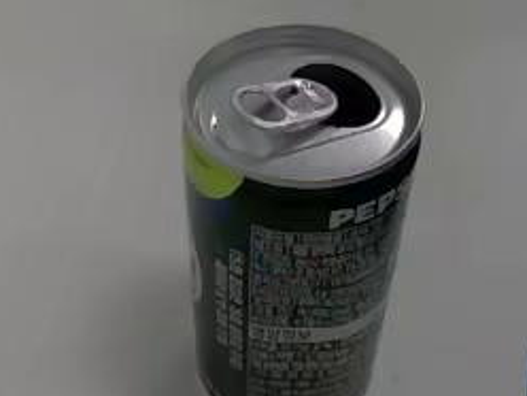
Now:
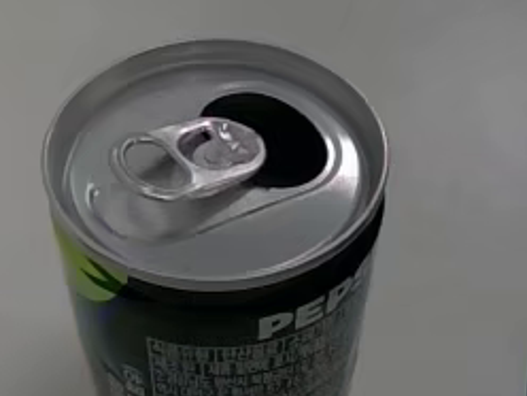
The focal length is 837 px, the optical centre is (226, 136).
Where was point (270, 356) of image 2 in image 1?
[336, 243]
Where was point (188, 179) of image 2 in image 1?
[283, 117]
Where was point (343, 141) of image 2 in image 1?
[392, 99]
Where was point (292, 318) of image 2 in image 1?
[353, 213]
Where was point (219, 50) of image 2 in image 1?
[304, 32]
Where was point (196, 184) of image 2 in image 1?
[289, 120]
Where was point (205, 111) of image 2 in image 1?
[295, 74]
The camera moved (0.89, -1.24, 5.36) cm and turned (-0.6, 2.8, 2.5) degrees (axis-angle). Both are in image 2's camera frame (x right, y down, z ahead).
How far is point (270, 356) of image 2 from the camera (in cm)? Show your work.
Match in image 1: (336, 243)
Lens distortion: small
Corrected for the turn = (336, 243) rotated by (0.6, -2.8, -2.5) degrees = (299, 230)
Parallax in y = 230 - 356 = -126 px
Pixels from centre = 230 - 136 = 94 px
Depth = (focal length · move down - pixels from centre · move ahead) / parallax = (837 · (-1.24) - 94 · 5.36) / (-126) = (-1037.88 - 503.84) / (-126) = -1541.72 / (-126) = 12.2 cm
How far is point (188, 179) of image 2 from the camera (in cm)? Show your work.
Match in image 1: (283, 117)
Lens distortion: small
Corrected for the turn = (283, 117) rotated by (0.6, -2.8, -2.5) degrees = (241, 107)
Parallax in y = 107 - 179 = -72 px
Pixels from centre = 107 - 136 = -29 px
Depth = (focal length · move down - pixels from centre · move ahead) / parallax = (837 · (-1.24) - (-29) · 5.36) / (-72) = (-1037.88 - (-155.44)) / (-72) = -882.44 / (-72) = 12.3 cm
